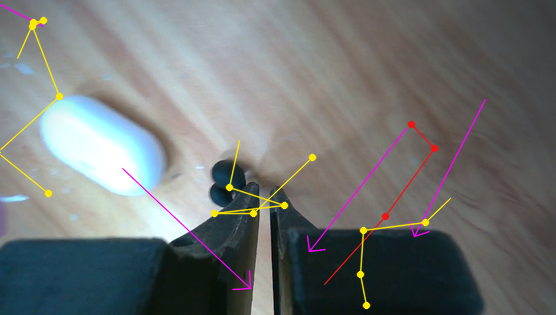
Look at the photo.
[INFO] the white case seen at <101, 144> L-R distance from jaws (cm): 7.9 to the left
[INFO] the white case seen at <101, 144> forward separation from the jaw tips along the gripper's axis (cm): 1.0
